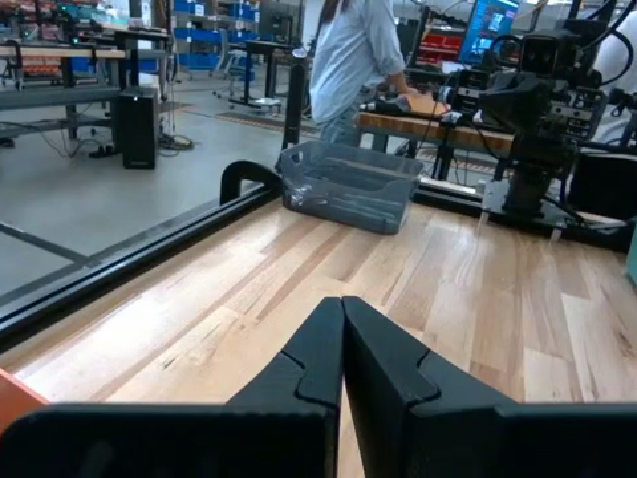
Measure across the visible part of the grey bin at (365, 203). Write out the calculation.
True size: about 18.9 cm
Edge pixels: (281, 172), (409, 198)
Size in the image = sqrt((409 - 281)^2 + (198 - 172)^2) = 131 px
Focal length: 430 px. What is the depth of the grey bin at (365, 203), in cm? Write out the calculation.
Distance = focal length * true size / size in the image = 430 * 18.9 / 131 = 62.0 cm
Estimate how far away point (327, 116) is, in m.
1.728
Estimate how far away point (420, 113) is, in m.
1.710
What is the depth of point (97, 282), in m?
0.388
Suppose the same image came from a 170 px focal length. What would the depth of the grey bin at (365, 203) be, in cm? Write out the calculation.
Distance = focal length * true size / size in the image = 170 * 18.9 / 131 = 24.5 cm
